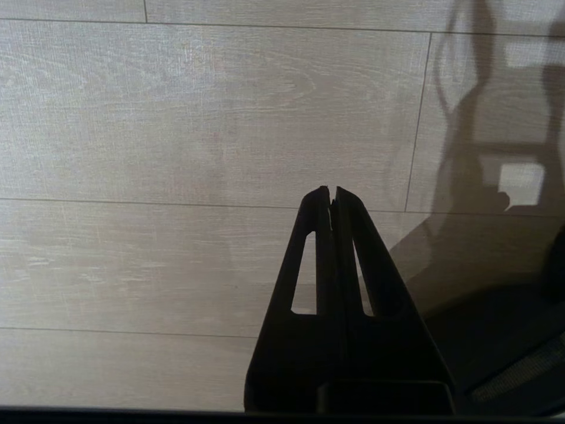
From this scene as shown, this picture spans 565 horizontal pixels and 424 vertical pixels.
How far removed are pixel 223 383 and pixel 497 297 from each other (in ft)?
1.322

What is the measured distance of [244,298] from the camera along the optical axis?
20.08 inches

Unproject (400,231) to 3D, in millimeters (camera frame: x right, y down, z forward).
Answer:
(144, 23, 462)

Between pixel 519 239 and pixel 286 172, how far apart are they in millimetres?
298

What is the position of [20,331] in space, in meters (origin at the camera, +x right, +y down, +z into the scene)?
(-0.375, 0.171, 0.557)

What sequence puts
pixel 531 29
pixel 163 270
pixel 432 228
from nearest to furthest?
pixel 531 29 < pixel 432 228 < pixel 163 270

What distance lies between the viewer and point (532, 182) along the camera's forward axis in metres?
0.429

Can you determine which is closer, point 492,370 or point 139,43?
point 492,370

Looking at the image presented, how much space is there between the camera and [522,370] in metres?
0.285

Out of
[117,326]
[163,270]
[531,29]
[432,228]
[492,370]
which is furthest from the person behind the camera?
[117,326]

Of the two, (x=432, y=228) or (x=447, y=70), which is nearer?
(x=447, y=70)

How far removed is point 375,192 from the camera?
1.459 feet

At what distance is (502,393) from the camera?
0.284 meters

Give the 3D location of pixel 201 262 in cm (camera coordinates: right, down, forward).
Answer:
(-10.3, 6.5, 49.4)

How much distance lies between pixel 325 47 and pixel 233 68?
0.096 meters

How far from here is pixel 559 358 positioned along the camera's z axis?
10.56 inches

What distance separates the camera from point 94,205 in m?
0.472

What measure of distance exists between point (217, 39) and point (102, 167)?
0.654ft

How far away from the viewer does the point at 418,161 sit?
0.428 metres

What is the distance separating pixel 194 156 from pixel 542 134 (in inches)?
15.26

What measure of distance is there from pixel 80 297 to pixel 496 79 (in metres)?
0.575

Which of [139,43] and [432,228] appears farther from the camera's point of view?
[432,228]

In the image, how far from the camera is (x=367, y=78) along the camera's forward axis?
0.398 m
